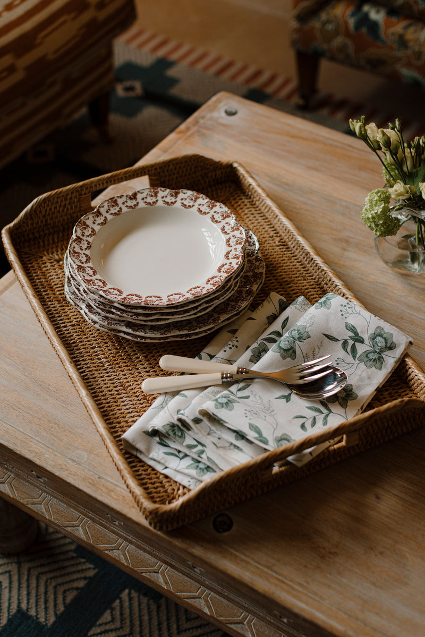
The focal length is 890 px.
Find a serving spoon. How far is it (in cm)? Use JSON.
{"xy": [216, 376], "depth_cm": 93.3}
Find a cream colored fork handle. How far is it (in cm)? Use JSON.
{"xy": [179, 382], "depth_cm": 93.7}
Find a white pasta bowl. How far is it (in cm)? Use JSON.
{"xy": [157, 248], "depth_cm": 106.1}
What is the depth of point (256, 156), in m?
1.295
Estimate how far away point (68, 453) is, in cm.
92.7
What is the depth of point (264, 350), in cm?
97.3
